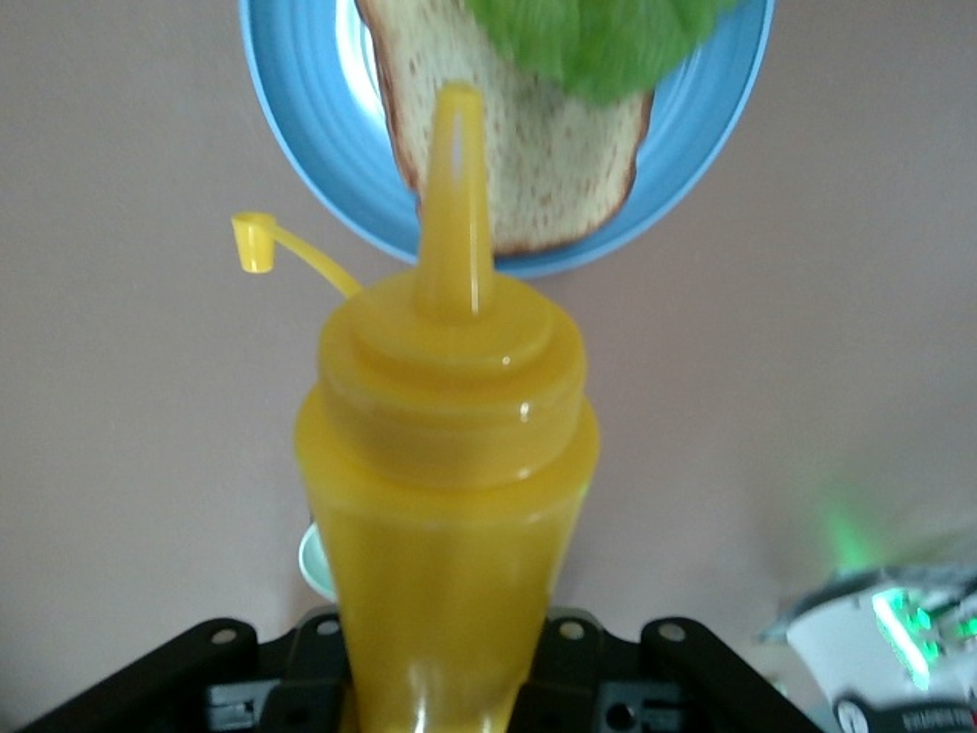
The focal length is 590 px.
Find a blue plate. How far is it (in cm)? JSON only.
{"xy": [310, 52], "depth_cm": 23.4}
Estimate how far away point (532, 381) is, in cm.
9.4
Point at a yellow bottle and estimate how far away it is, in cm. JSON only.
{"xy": [446, 428], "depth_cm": 8.5}
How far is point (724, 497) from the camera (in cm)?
49.0
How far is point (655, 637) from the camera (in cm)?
11.3
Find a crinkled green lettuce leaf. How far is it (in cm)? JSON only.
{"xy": [605, 49], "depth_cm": 22.5}
